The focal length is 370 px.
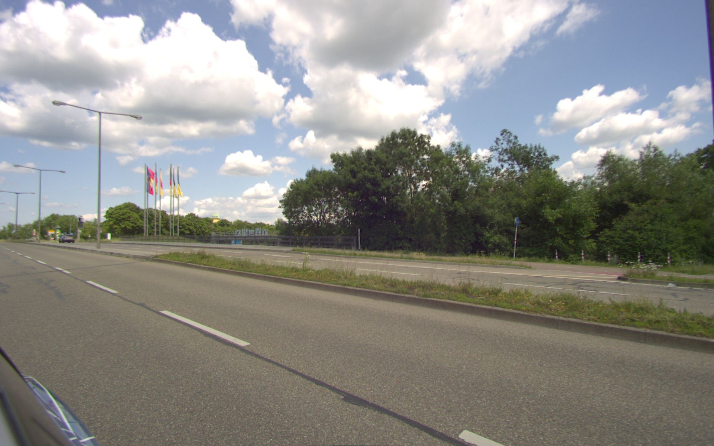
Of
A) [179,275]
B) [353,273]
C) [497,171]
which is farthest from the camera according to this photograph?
[497,171]

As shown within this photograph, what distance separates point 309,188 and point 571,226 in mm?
20050

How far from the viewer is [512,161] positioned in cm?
4112

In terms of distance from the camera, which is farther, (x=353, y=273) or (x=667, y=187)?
(x=667, y=187)

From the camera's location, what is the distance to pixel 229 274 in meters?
11.8

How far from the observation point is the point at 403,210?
97.3ft

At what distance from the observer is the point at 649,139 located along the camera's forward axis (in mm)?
28784

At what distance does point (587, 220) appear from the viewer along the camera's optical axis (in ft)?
80.5

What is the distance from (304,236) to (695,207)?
105ft

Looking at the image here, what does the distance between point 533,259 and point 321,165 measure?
2177 centimetres

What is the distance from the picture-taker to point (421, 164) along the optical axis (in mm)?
28598

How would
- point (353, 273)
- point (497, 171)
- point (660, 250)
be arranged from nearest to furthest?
point (353, 273)
point (660, 250)
point (497, 171)

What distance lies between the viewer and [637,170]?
2813 cm

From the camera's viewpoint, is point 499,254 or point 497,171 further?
point 497,171

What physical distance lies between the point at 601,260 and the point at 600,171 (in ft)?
29.7

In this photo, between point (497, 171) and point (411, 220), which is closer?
point (411, 220)

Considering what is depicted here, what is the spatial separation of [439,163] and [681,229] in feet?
52.1

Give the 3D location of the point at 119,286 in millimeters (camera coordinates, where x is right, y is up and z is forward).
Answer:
(-5936, -1609, 9492)

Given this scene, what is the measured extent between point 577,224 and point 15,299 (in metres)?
27.8

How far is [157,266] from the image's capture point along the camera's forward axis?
586 inches

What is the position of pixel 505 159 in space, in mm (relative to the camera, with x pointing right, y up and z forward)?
(16368, 6417, 39327)

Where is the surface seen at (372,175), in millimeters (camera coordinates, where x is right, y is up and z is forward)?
(1572, 3313, 27687)

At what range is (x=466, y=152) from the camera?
2597 cm
